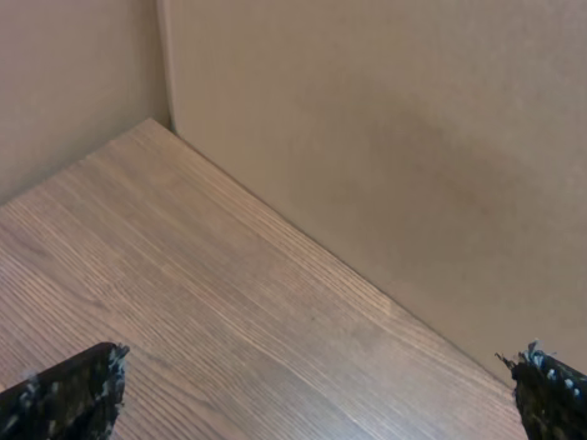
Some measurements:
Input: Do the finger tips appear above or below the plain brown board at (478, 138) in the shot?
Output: below
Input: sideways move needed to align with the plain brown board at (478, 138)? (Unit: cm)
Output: right by 13.1cm
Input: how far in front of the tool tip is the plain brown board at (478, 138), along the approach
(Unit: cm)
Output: approx. 27.6cm
